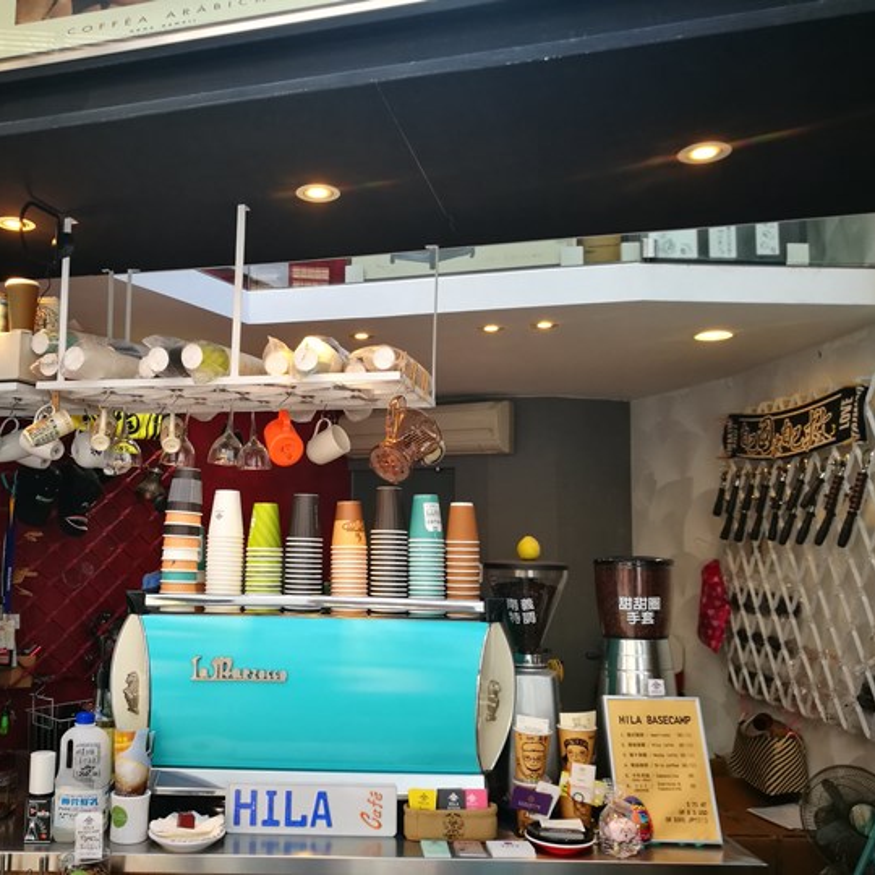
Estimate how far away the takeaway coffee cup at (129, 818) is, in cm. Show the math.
Opposite edges: (129, 795), (129, 845)
True size ~ 10.7 cm
Size in the image = 845 - 795 = 50 px
Focal length ~ 910 px
Depth = focal length * true size / size in the image = 910 * 10.7 / 50 = 194.7 cm
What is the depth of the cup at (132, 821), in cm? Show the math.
Opposite edges: (129, 795), (129, 845)
True size ~ 10.7 cm
Size in the image = 845 - 795 = 50 px
Depth = focal length * true size / size in the image = 910 * 10.7 / 50 = 194.7 cm
